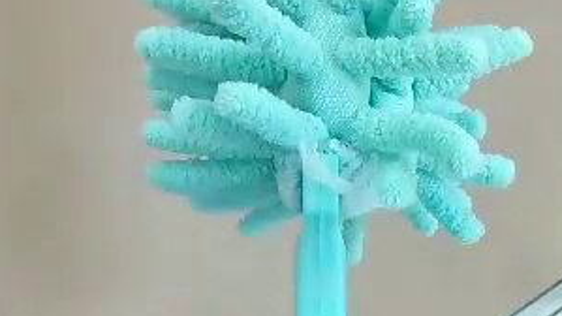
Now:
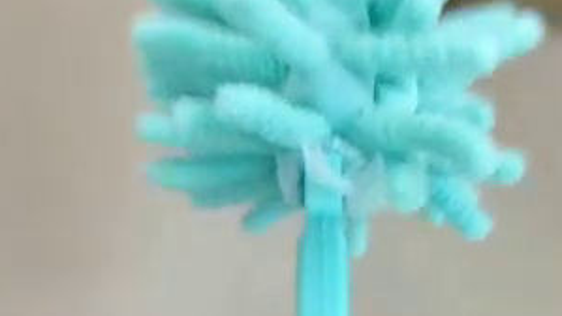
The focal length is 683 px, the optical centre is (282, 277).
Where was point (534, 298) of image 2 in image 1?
[510, 85]
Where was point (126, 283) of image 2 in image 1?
[61, 111]
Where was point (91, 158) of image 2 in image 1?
out of view
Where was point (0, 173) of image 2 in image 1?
out of view
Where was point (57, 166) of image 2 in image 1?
out of view
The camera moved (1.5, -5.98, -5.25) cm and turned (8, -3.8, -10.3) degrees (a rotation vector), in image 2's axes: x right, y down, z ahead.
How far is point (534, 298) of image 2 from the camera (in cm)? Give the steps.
Same point in image 1: (510, 85)
Lens distortion: too large to triangulate
Estimated depth ≈ 54.4 cm
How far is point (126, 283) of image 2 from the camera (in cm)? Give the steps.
Same point in image 1: (61, 111)
Lens distortion: too large to triangulate
Estimated depth ≈ 41.3 cm
